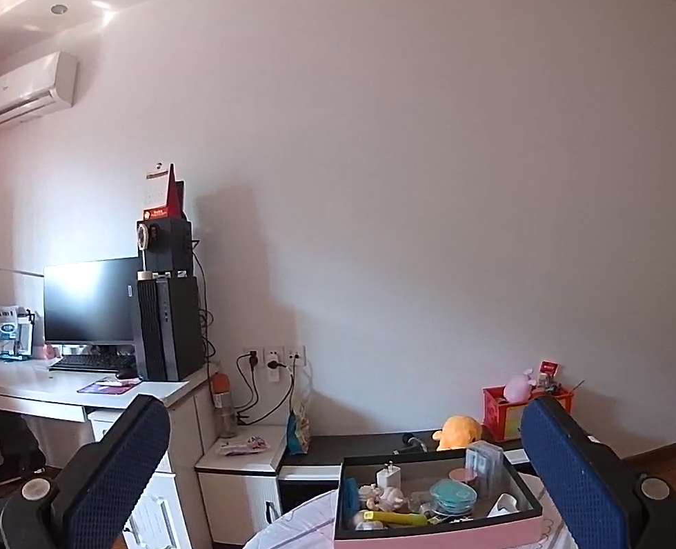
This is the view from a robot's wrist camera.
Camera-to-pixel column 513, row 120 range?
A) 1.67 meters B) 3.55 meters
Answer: A
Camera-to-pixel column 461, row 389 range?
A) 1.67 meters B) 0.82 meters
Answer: A
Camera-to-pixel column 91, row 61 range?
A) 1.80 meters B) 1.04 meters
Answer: A
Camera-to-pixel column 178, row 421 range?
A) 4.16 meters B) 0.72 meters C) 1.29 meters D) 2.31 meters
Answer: C
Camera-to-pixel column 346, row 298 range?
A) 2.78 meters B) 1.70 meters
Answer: B
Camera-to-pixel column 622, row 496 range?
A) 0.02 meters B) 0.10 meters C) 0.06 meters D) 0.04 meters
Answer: C
